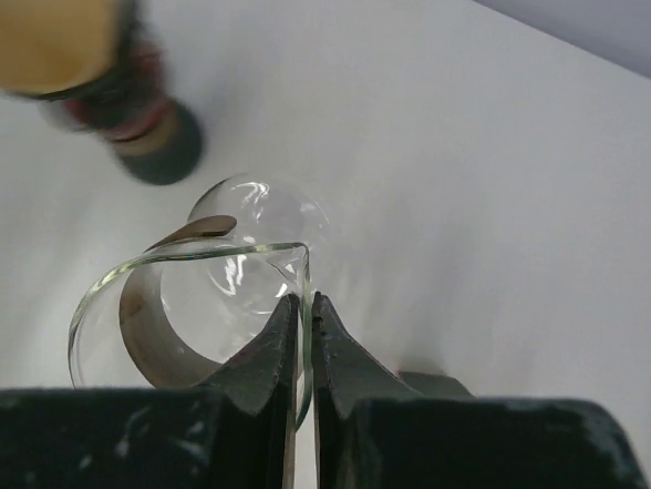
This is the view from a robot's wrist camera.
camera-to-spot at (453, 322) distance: 44.1cm
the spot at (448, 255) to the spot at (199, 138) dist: 28.4cm
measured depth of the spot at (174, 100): 44.9cm
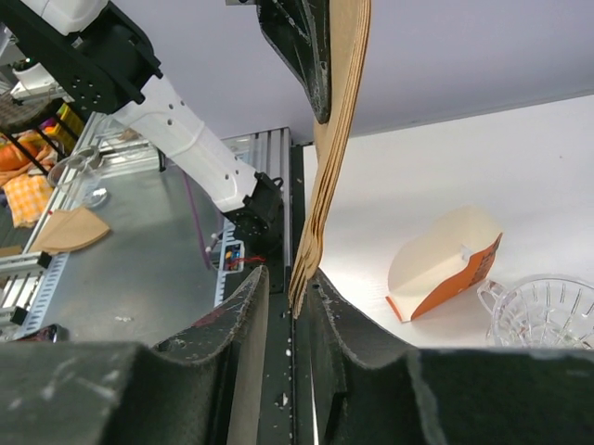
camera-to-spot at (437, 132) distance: 72.3cm
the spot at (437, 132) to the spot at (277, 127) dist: 34.4cm
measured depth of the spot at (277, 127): 83.2cm
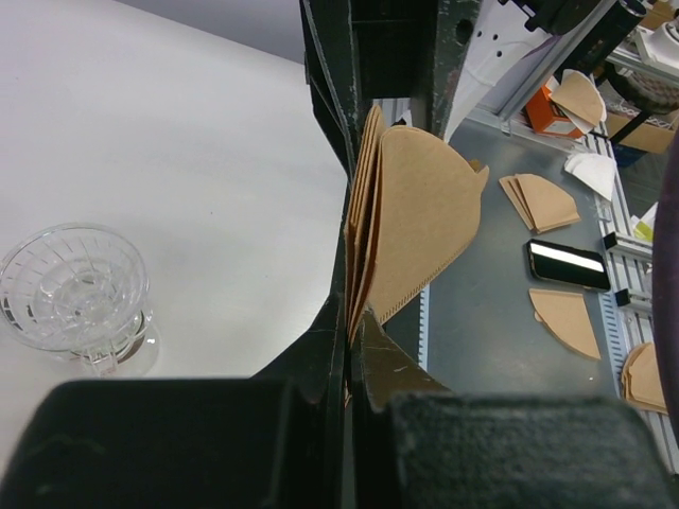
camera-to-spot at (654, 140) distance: 217.0cm
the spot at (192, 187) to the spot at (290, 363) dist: 58.8cm
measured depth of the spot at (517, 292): 70.6cm
